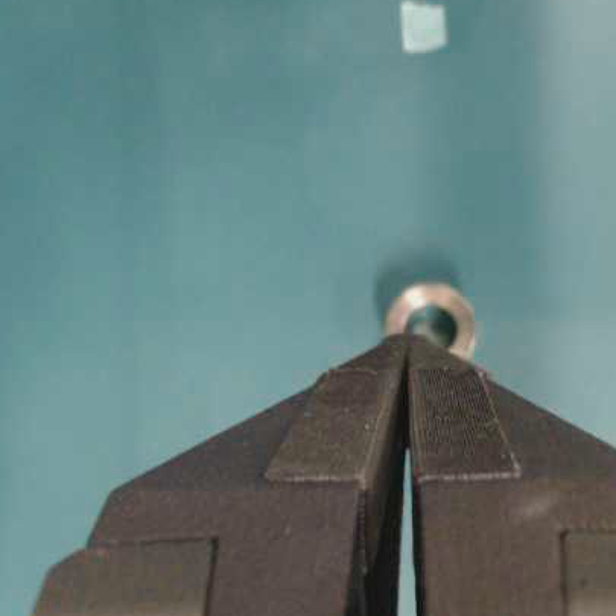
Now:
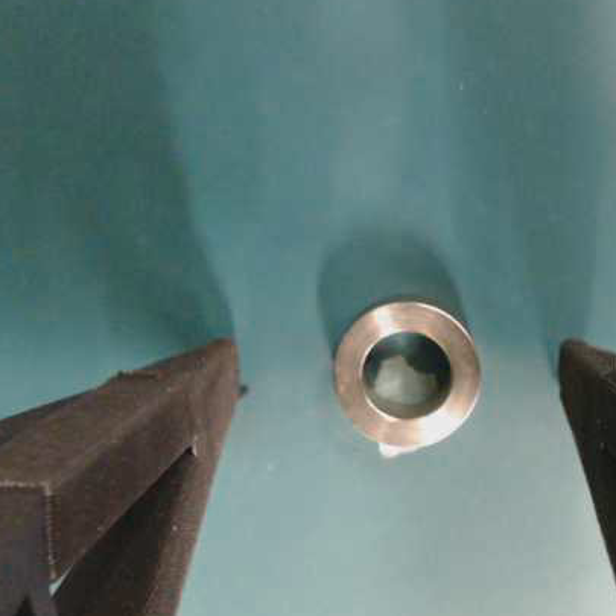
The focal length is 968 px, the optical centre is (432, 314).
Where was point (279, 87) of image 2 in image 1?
[351, 154]
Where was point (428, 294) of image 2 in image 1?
[443, 276]
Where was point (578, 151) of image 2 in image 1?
[532, 187]
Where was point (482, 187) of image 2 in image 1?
[474, 211]
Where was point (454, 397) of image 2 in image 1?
[460, 339]
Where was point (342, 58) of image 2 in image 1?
[389, 136]
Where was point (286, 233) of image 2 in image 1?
[356, 241]
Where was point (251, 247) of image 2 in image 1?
[335, 250]
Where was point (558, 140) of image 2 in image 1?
[519, 181]
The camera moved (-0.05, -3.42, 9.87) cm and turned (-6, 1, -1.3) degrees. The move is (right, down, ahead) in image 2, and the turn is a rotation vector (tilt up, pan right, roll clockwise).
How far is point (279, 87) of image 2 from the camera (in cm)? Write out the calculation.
Match in image 1: (351, 154)
Lens distortion: small
Corrected for the turn = (351, 154) rotated by (6, -1, 1.3) degrees = (337, 45)
Disparity in x = 337 − 279 = 58 px
Pixels from centre = 337 − 432 = -95 px
Depth = (focal length × move right − pixels from centre × move ahead) ÷ disparity = (968 × (-0.05) − (-95) × 9.87) ÷ 58 = (-48.4 − (-937.65)) ÷ 58 = 889.25 ÷ 58 = 15.3 cm
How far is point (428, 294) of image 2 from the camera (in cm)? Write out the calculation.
Match in image 1: (443, 276)
Lens distortion: small
Corrected for the turn = (443, 276) rotated by (6, -1, 1.3) degrees = (428, 174)
Disparity in y = 174 − 294 = -120 px
Pixels from centre = 174 − 314 = -140 px
Depth = (focal length × move down − pixels from centre × move ahead) ÷ disparity = (968 × (-3.42) − (-140) × 9.87) ÷ (-120) = (-3310.56 − (-1381.8)) ÷ (-120) = -1928.76 ÷ (-120) = 16.1 cm
